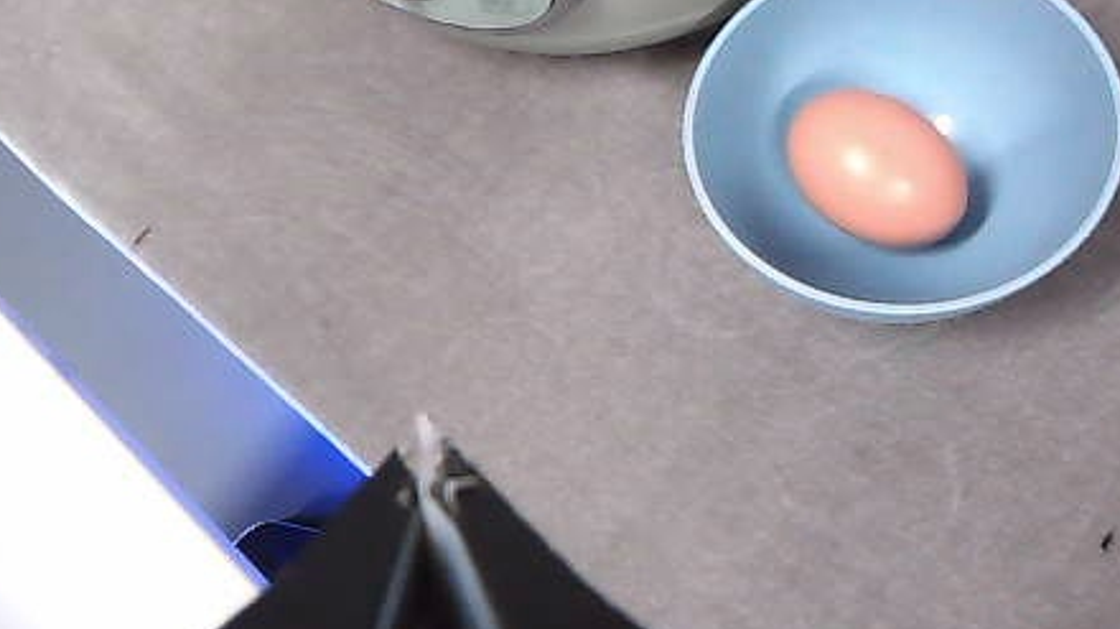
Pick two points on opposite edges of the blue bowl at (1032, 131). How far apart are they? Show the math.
Actual size: about 12.0 cm
Opposite edges: (715, 228), (1098, 36)
Apparent size = sqrt((1098 - 715)^2 + (228 - 36)^2) = 428 px
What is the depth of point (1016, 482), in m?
0.347
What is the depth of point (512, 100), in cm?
44.1
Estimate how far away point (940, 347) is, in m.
0.367
